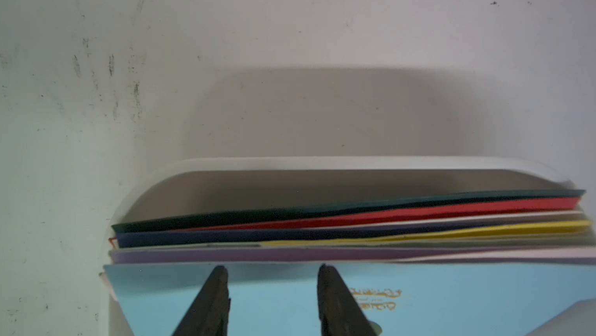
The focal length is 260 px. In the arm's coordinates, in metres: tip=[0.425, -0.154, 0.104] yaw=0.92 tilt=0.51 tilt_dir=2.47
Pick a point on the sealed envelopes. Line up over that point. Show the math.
Sealed envelopes: pixel (355, 224)
Where the gripper would land: (279, 255)
Offset right in the picture ≈ 0.036 m
Offset up in the picture ≈ 0.010 m
Picture right, in the arm's axes = (cos(yaw), sin(yaw)) = (cos(0.92), sin(0.92)) = (0.606, 0.796)
Picture up, in the arm's axes = (-sin(yaw), cos(yaw)) = (-0.796, 0.606)
Move = offset right × picture right + offset up × picture up = 0.036 × (0.606, 0.796) + 0.010 × (-0.796, 0.606) = (0.014, 0.035) m
Target = tip + move = (0.425, -0.154) + (0.014, 0.035) = (0.439, -0.119) m
Length of the move = √(0.014² + 0.035²) = 0.038 m
Lined up before moving (within 0.02 m)? 0.038 ≥ 0.02, so no
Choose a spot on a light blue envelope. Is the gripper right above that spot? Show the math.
Light blue envelope: pixel (436, 310)
Where the gripper would land: (279, 255)
Offset right in the picture ≈ 0.077 m
Offset up in the picture ≈ -0.030 m
Picture right, in the arm's axes = (cos(yaw), sin(yaw)) = (cos(0.92), sin(0.92)) = (0.606, 0.796)
Picture up, in the arm's axes = (-sin(yaw), cos(yaw)) = (-0.796, 0.606)
Move = offset right × picture right + offset up × picture up = 0.077 × (0.606, 0.796) + (-0.030) × (-0.796, 0.606) = (0.071, 0.043) m
Target = tip + move = (0.425, -0.154) + (0.071, 0.043) = (0.496, -0.111) m
Length of the move = √(0.071² + 0.043²) = 0.083 m
Lined up (within 0.02 m)? 0.083 ≥ 0.02, so no
